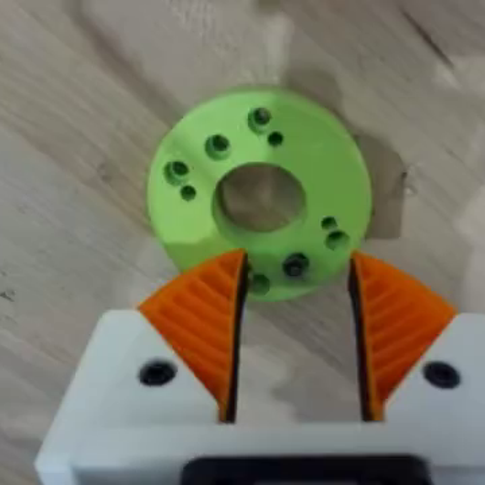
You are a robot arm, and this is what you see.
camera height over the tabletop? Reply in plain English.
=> The camera is at 19.8 cm.
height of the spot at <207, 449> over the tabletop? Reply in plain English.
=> It's 13.6 cm up.
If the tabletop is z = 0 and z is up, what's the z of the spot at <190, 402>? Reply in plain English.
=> It's 12.0 cm up.
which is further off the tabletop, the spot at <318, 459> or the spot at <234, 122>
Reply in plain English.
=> The spot at <318, 459> is higher.
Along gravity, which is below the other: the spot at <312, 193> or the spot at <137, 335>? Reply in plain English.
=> The spot at <312, 193> is lower.
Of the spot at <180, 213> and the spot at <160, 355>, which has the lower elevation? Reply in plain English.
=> It's the spot at <180, 213>.
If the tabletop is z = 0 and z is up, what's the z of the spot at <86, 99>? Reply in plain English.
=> It's 0.0 cm up.
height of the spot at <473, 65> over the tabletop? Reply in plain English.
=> Its height is 0.0 cm.
